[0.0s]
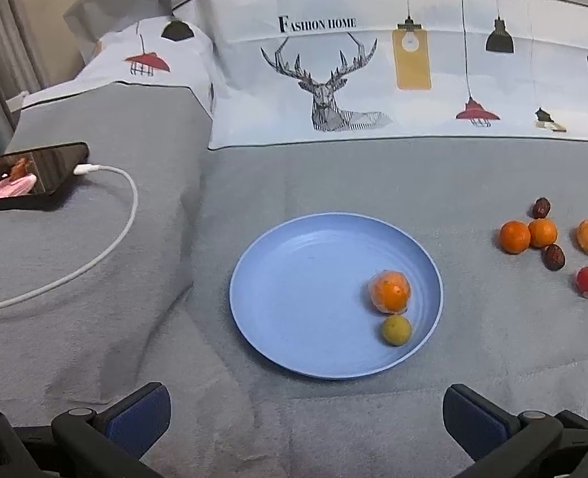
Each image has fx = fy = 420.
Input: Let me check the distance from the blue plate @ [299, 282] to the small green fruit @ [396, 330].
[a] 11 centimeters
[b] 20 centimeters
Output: a
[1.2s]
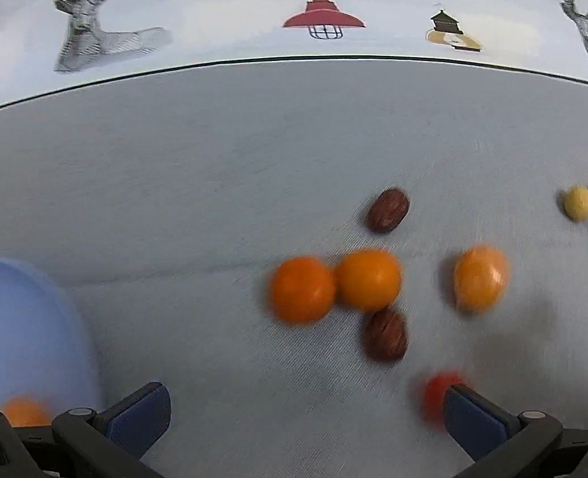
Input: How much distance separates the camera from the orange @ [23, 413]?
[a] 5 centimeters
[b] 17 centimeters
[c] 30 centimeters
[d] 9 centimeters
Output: b
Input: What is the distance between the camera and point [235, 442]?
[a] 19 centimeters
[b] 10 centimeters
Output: a
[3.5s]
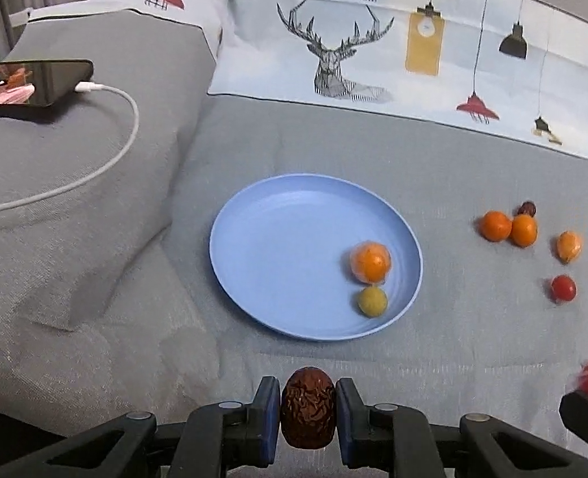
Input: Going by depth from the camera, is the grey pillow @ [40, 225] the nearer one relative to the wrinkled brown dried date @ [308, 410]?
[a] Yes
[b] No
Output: b
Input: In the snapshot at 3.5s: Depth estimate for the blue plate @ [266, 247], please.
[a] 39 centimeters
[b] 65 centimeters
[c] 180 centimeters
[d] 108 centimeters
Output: a
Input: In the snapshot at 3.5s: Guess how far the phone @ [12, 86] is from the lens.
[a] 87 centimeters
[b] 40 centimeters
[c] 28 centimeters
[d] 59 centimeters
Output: c
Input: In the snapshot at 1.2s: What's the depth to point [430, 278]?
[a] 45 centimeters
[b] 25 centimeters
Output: b
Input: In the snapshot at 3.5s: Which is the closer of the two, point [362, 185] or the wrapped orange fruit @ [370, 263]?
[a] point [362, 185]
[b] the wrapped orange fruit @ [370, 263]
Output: b
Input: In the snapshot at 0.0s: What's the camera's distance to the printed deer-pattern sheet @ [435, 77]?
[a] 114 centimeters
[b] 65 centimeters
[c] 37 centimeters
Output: b
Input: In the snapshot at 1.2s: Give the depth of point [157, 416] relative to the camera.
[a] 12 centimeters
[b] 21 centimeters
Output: a
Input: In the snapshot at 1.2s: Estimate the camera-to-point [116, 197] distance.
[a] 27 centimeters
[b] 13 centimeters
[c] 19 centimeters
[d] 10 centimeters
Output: a
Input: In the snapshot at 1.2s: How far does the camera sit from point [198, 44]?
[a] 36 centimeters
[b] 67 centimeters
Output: a
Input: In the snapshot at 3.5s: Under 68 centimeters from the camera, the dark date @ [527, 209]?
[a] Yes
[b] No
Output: a
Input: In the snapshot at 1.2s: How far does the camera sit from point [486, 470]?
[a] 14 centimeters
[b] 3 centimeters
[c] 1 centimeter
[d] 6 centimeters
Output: d
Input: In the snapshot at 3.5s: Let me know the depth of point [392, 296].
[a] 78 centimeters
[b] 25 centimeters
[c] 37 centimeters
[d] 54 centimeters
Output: c
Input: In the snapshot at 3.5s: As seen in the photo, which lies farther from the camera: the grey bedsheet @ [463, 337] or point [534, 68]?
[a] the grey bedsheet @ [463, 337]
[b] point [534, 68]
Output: b
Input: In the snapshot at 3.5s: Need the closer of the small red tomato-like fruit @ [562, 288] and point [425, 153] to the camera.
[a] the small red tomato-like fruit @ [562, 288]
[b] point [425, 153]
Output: a
